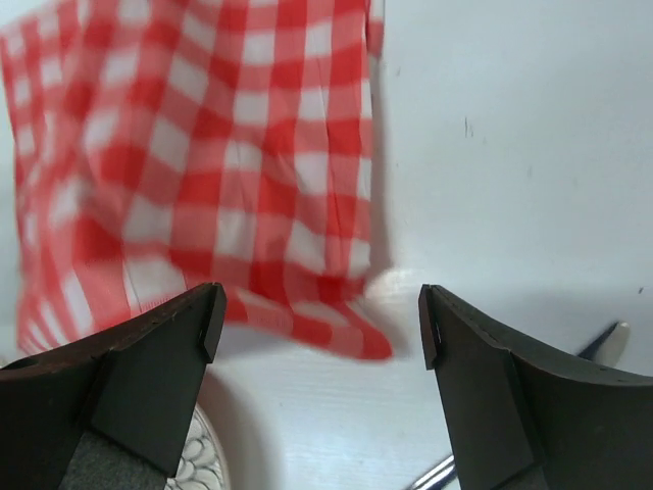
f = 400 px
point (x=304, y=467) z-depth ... 30.7 cm
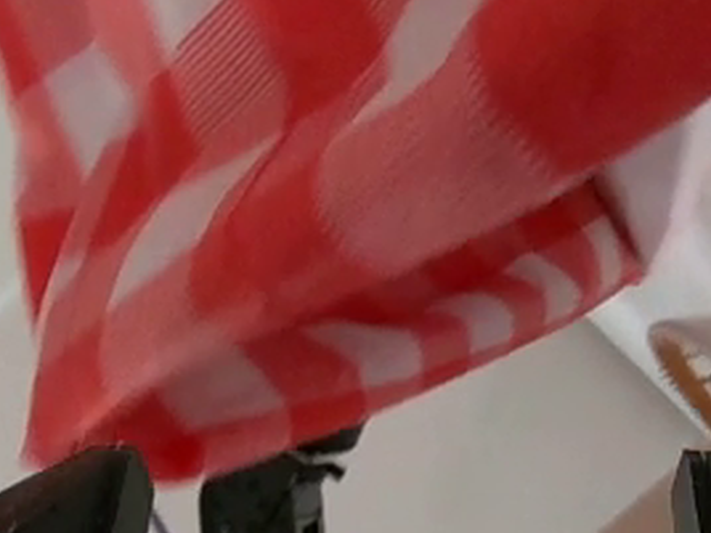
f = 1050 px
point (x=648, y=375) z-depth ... 88.8 cm
